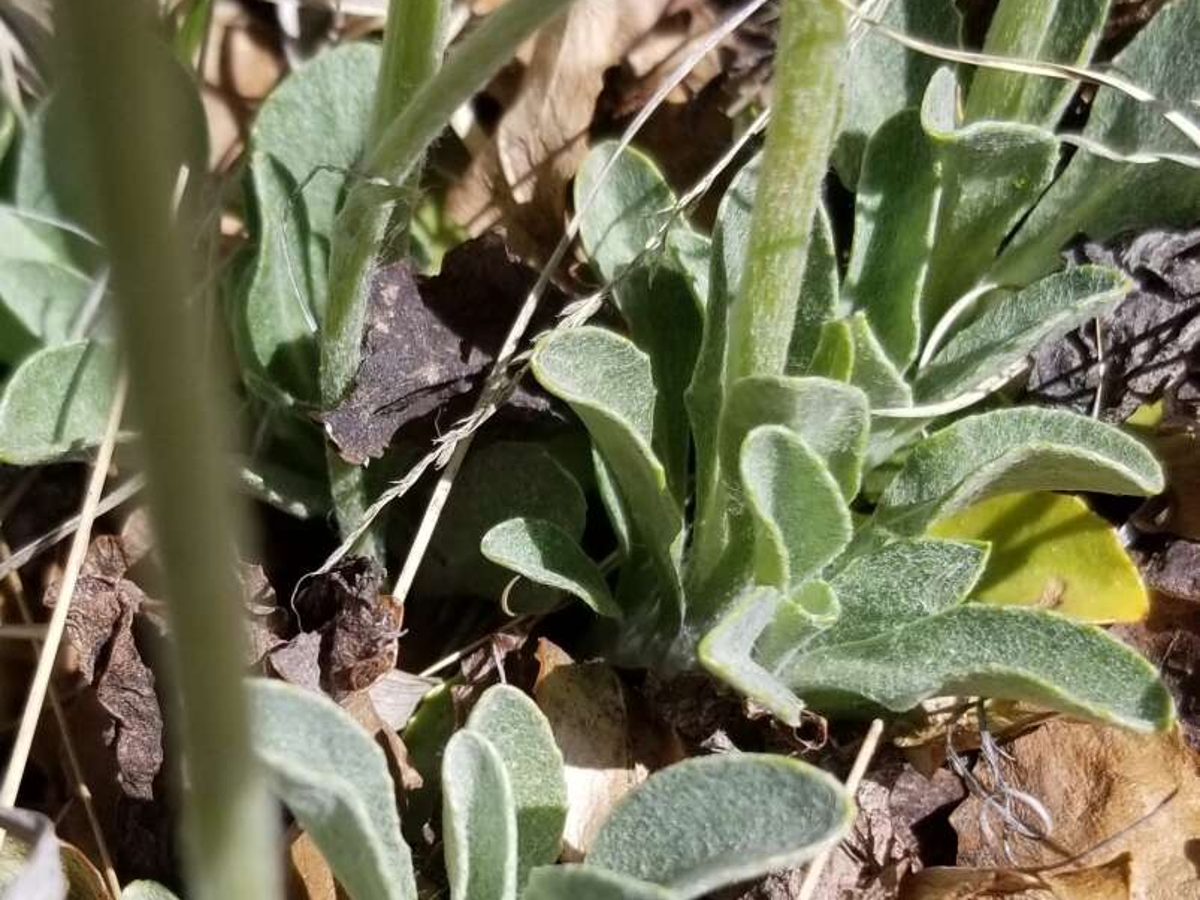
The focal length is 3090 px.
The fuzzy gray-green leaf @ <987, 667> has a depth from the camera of 313mm.
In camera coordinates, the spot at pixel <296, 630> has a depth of 354mm.
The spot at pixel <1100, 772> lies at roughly 350mm from the camera.
